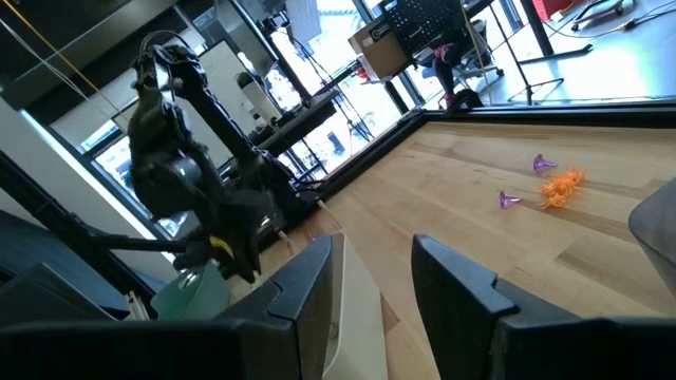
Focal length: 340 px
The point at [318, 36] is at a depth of 3.426 m.
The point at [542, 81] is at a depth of 2.680 m.
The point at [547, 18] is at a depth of 3.368 m.
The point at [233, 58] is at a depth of 3.243 m.
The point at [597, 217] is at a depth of 0.297 m.
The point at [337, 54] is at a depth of 3.490 m.
